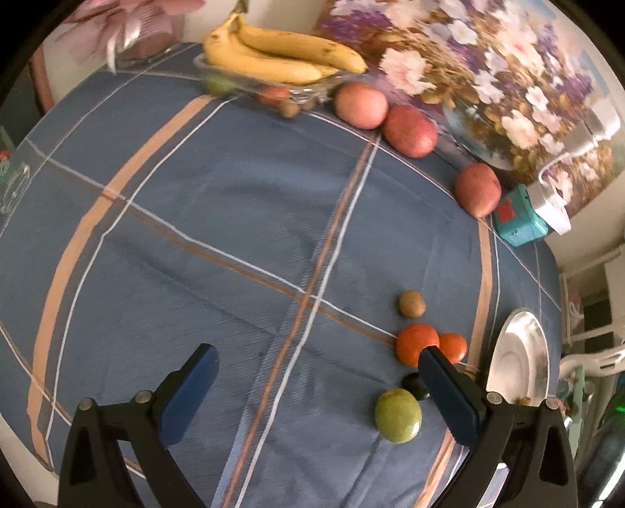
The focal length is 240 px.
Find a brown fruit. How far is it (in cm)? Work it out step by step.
Pixel: (411, 304)
Endpoints: (406, 290), (416, 318)
Span in the image = sqrt((416 - 406)**2 + (318 - 290)**2) = 30 px
Real span ~ 2.7 cm
Depth = focal length * real span / span in the image = 240 * 2.7 / 30 = 21.6 cm
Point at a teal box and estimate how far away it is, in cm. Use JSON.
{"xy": [519, 224], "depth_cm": 28.0}
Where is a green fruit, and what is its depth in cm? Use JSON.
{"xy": [398, 410], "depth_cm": 15.9}
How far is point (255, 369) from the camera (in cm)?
16.8
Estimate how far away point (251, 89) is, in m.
0.221
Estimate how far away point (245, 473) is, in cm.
13.6
